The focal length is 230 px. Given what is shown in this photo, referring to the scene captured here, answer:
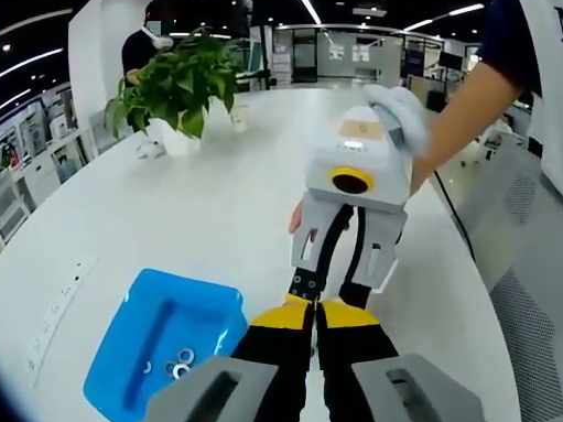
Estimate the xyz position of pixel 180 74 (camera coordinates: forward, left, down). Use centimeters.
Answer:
(41.6, 23.7, -29.4)

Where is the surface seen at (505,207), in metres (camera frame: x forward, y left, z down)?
(0.214, -0.314, 0.002)

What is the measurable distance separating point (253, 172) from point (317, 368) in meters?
0.394

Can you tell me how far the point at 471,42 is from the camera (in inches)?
127.21

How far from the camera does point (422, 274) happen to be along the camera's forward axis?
235mm

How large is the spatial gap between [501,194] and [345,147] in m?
0.296

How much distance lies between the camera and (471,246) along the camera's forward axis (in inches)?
10.17

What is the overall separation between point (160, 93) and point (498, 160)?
0.677 metres

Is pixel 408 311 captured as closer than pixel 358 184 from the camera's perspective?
No

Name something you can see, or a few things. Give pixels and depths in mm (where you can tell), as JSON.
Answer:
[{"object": "container", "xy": [138, 355]}, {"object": "potted plant", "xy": [177, 92], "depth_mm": 448}]

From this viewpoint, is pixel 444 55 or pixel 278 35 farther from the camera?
pixel 278 35

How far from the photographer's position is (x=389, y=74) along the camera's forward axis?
4.714m

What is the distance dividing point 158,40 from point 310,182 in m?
1.513

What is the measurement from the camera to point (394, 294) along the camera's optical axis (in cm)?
22.3

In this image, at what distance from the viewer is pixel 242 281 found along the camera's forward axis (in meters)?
0.263

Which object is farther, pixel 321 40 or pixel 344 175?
pixel 321 40

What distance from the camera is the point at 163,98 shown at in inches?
17.39

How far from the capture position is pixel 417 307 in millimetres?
203
